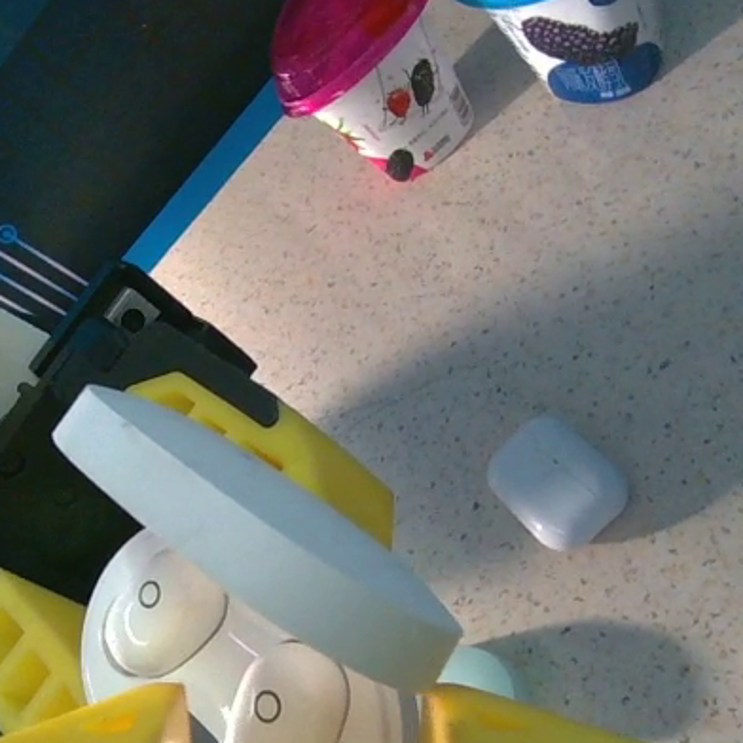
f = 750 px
Q: If the two objects were actually the same size, which would look bigger in the image, the earbud located at (287,713) or the blue-lidded cup located at (586,38)?
A: the earbud
Q: To help a person at the camera spot the blue-lidded cup located at (586,38), should I tell them it's right or left of the earbud located at (287,713)?
A: right
Q: Suppose a laser rangefinder on the camera measures both. Which reflection returns later, the earbud located at (287,713) or the blue-lidded cup located at (586,38)?
A: the blue-lidded cup
Q: If you slide a card upward over the picture from the bottom, which of the pink-lidded cup located at (359,67) or the earbud located at (287,713) disappears sooner?
A: the earbud
Q: Sliding a ruler held flat across the picture from its top edge downward, which of the blue-lidded cup located at (586,38) or the earbud located at (287,713) does the ruler reach first?
A: the blue-lidded cup
Q: Would a robot that believes the blue-lidded cup located at (586,38) is further left than the pink-lidded cup located at (359,67) in this view be mistaken?
A: yes
